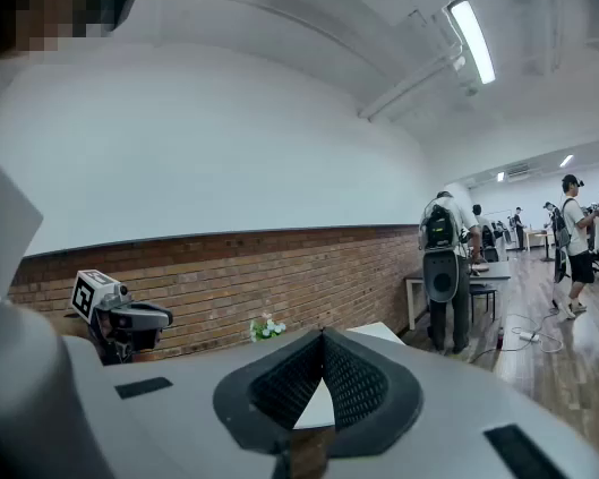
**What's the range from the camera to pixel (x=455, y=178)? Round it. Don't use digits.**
two hundred twenty-four centimetres

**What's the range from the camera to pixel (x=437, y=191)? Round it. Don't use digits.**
two hundred fifty-eight centimetres

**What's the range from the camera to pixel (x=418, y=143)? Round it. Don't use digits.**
two hundred sixty-eight centimetres

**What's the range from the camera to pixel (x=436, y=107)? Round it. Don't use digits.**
one hundred eighty-six centimetres

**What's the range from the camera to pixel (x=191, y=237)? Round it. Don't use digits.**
ninety-eight centimetres

